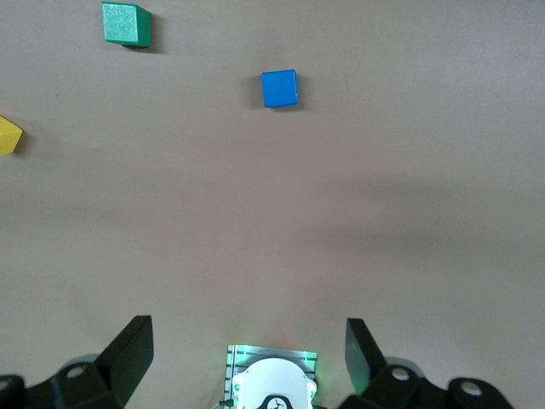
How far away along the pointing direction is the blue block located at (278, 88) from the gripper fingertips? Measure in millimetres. 345 mm or so.
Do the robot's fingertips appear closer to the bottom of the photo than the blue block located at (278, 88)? Yes.
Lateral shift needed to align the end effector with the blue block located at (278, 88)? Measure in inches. 0.8 in right to line up with the blue block located at (278, 88).
